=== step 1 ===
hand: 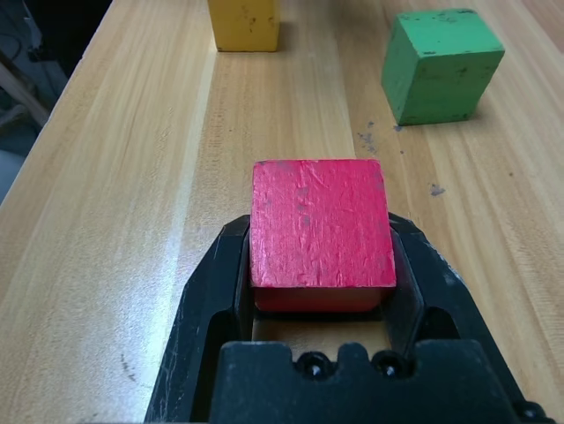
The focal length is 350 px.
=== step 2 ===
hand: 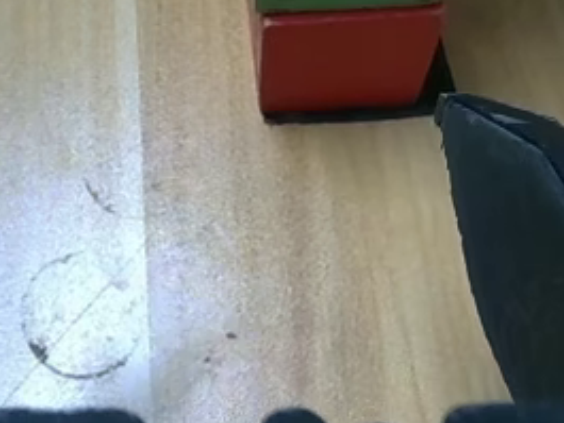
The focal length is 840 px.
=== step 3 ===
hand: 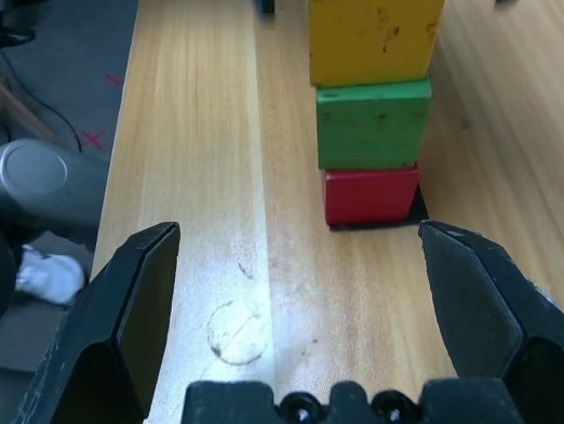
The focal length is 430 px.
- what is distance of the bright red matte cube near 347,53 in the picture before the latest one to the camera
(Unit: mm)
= 195
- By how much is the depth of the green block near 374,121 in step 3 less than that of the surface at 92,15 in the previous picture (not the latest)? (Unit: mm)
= 68
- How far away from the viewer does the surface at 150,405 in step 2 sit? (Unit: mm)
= 185
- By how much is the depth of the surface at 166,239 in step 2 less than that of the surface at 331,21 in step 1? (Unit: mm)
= 43
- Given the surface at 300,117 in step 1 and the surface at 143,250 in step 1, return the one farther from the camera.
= surface at 300,117 in step 1
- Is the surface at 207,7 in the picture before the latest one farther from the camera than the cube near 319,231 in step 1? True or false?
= true
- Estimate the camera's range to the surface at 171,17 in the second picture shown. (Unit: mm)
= 226
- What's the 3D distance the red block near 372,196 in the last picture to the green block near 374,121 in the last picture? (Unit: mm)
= 45
